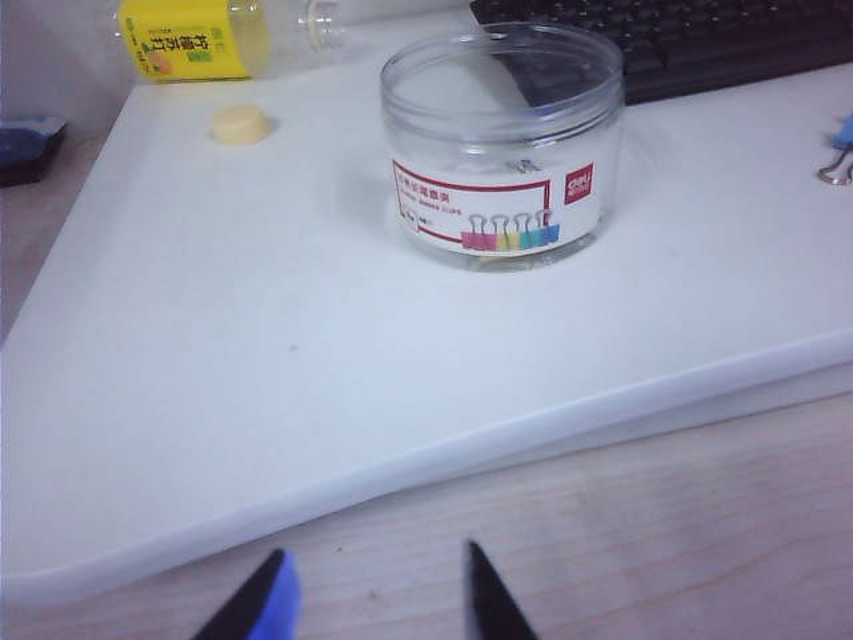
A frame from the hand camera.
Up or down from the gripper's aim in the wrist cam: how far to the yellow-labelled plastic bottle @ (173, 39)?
4.6 centimetres up
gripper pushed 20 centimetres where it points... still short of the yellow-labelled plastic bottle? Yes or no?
Yes
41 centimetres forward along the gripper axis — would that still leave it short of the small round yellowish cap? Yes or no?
No
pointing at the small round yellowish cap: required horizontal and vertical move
11.3 centimetres left, then 0.6 centimetres up
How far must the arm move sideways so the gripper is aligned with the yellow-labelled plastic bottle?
18.2 centimetres left
